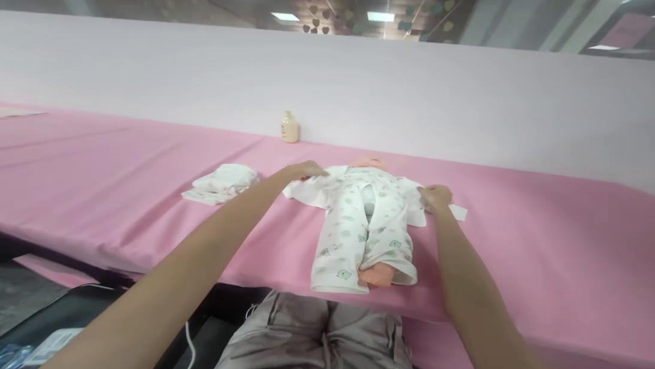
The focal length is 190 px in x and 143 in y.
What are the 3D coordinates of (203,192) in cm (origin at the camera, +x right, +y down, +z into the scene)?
(-30.1, 2.6, 46.5)

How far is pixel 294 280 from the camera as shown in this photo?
0.302 meters

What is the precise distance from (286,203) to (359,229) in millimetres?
211

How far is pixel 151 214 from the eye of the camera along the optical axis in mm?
401

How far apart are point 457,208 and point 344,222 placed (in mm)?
347

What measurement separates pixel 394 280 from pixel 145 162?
80.0 cm

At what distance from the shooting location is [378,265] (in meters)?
0.293

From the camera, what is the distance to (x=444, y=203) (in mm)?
392

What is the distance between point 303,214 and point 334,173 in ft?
0.550

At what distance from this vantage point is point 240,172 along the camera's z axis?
51.7 centimetres

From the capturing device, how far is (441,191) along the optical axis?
426mm

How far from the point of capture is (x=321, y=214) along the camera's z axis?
17.01 inches

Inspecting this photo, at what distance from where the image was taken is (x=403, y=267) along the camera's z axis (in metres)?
0.289

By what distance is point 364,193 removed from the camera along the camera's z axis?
40.8 centimetres

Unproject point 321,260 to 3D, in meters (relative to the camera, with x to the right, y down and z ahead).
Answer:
(-0.009, 0.162, 0.297)

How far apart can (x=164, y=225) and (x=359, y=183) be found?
16.61 inches

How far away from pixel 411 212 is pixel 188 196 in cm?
56.1

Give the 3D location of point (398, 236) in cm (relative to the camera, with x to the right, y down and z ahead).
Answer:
(12.5, 12.0, 31.5)
